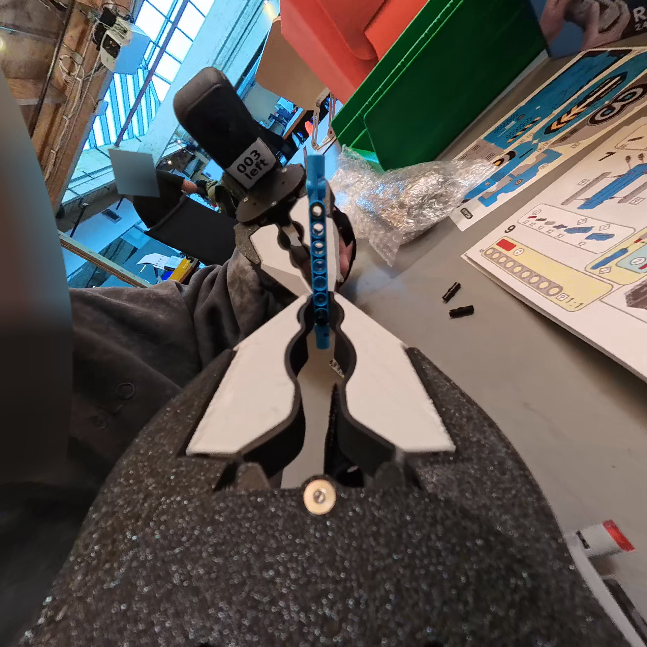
less depth (the grey table near [490, 402] vs the long beam near [317, 259])	the long beam
less depth (the spot at pixel [645, 595] vs the spot at pixel [50, 81])	the spot at pixel [645, 595]
less depth (the spot at pixel [327, 21] vs the spot at pixel [305, 298])	the spot at pixel [305, 298]
less depth (the spot at pixel [126, 43] vs the spot at pixel [488, 342])	the spot at pixel [488, 342]
depth to the spot at pixel [345, 195]	390 mm
